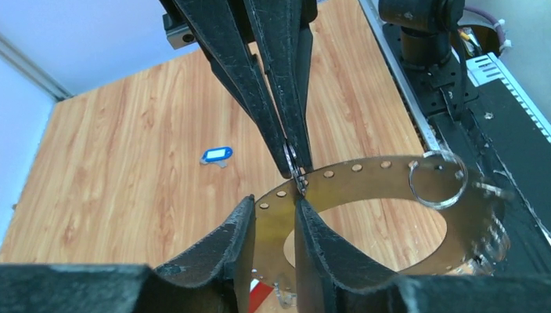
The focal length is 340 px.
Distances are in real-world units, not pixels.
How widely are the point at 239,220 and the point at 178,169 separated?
17.83 inches

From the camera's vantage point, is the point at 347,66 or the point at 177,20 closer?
the point at 177,20

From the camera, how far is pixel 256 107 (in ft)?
0.423

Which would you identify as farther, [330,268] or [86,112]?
[86,112]

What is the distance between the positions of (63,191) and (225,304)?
658mm

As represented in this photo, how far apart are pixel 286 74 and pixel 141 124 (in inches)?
22.69

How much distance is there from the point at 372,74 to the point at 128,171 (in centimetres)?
43.1

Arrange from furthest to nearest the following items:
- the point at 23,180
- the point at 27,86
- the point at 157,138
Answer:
the point at 27,86 → the point at 23,180 → the point at 157,138

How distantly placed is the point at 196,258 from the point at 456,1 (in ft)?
1.376

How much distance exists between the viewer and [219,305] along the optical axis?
0.215 ft

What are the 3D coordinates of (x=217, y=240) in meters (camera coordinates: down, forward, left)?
(0.024, 0.096, 0.017)

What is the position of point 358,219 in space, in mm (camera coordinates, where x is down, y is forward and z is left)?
(74, 398, -98)

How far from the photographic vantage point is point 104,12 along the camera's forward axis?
0.698m

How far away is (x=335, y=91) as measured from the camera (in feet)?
1.708

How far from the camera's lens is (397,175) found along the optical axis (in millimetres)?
144

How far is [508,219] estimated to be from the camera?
1.128 feet

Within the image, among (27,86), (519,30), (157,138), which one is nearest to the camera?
(519,30)

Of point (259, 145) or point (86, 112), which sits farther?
point (86, 112)

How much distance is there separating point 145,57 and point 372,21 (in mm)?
513

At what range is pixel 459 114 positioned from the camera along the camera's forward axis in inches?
16.52

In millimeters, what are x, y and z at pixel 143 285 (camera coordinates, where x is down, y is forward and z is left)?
(14, 36, 14)

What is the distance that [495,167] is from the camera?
376mm

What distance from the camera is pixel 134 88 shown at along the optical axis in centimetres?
71.5
